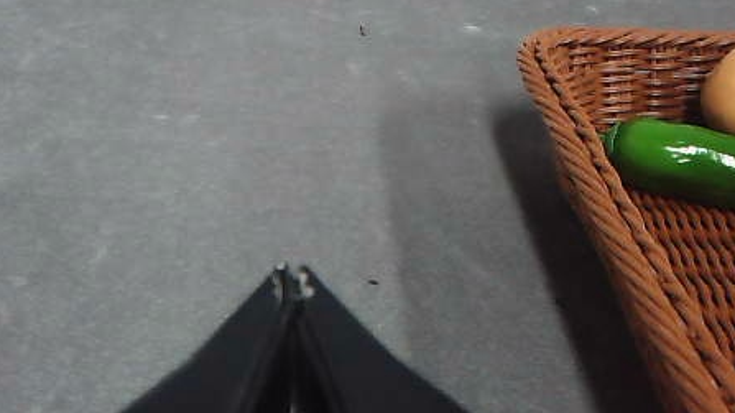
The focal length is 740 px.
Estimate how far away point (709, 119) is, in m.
0.347
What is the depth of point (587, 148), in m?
0.285
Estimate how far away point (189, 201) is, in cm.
35.3
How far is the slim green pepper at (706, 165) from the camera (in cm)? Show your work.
Real span ≈ 3.0 cm
Edge pixels: (699, 199), (715, 132)
Apparent span = √((715 - 699)² + (199 - 132)²) = 69 px
Distance from the camera = focal length · real span / apparent span = 740 · 3.0 / 69 = 32.2 cm
